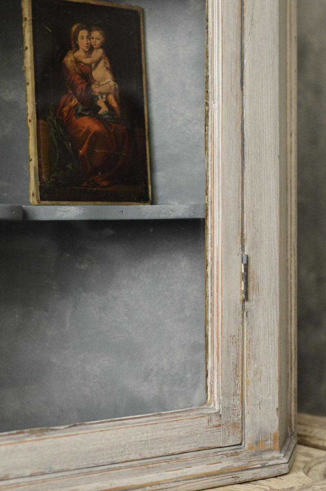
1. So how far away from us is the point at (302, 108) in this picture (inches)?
Somewhere near 44.3 in.
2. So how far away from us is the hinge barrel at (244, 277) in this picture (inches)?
Somewhere near 34.2 in.
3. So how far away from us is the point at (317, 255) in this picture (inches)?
Somewhere near 44.1 in.
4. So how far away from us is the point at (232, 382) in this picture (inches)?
Somewhere near 34.1 in.
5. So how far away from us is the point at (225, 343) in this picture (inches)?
Somewhere near 33.9 in.
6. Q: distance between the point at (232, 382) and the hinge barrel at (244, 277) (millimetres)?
144 mm
